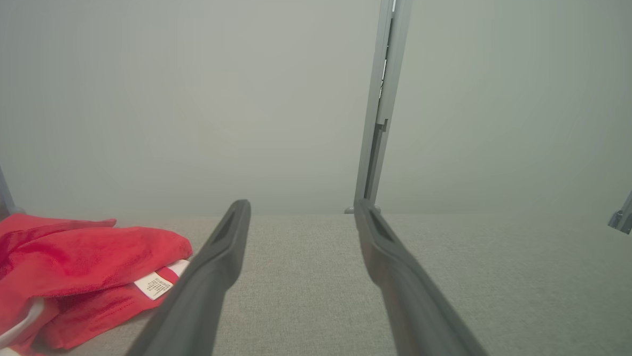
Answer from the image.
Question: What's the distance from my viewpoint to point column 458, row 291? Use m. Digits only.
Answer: 0.306

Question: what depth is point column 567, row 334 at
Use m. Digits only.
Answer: 0.266

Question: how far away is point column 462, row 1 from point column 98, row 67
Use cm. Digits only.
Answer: 83.4

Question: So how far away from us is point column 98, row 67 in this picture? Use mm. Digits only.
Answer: 532

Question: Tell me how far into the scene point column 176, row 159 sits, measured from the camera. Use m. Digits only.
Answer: 0.641

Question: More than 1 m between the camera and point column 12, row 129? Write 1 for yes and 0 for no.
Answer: 0

